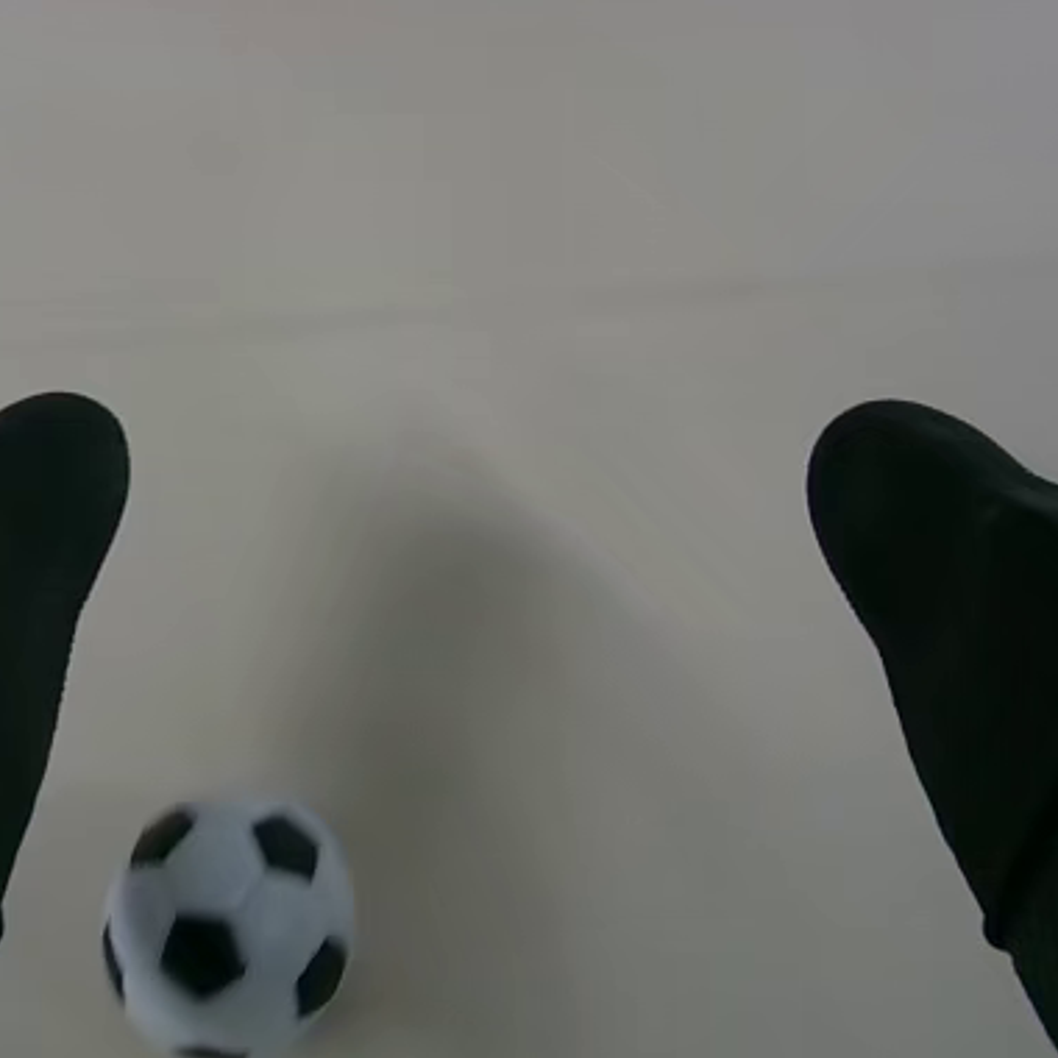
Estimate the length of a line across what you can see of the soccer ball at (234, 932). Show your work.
Real span ≈ 2.2 cm
Opposite edges: (104, 932), (352, 932)
Apparent span = 352 − 104 = 248 px
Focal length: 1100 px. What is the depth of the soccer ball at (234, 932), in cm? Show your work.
Depth = focal length × real span ÷ apparent span = 1100 × 2.2 ÷ 248 = 9.8 cm
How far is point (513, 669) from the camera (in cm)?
12.1
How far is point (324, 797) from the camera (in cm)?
10.9
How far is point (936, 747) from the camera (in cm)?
8.0
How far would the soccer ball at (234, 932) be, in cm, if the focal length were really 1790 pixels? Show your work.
Depth = focal length × real span ÷ apparent span = 1790 × 2.2 ÷ 248 = 15.9 cm
